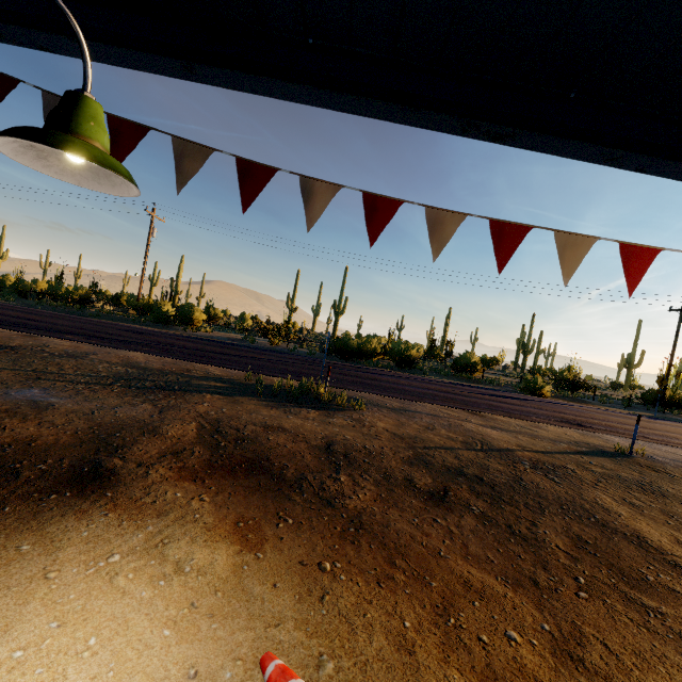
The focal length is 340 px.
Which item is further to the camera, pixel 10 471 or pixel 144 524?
pixel 10 471

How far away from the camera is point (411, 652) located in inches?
95.0

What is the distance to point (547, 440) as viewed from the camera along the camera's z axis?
9055 millimetres

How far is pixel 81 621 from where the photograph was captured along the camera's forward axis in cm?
221

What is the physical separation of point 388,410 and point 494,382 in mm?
16596

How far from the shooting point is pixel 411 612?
110 inches

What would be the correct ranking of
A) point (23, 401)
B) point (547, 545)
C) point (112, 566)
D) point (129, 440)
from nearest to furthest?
point (112, 566)
point (547, 545)
point (129, 440)
point (23, 401)

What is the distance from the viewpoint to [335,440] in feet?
20.3

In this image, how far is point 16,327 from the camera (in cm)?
1155

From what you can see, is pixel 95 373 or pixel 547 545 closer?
pixel 547 545

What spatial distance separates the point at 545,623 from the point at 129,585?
341 cm

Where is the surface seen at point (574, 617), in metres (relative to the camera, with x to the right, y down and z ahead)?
(2.11, 2.50, 3.08)

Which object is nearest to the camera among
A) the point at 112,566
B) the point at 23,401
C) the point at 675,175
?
the point at 112,566

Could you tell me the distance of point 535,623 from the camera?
9.59 feet

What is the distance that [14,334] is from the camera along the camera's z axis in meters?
10.6

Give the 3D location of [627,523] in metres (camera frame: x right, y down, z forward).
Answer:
(4.20, 2.68, 5.01)

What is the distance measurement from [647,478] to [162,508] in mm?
9275

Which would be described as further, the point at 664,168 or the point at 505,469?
the point at 505,469

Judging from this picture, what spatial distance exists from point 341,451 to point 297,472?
3.97ft

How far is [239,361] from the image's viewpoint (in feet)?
41.7

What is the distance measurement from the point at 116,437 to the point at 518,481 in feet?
20.9

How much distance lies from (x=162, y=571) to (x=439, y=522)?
3.06 m

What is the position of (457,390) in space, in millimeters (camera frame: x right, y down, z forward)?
(5419, 2301, 15836)
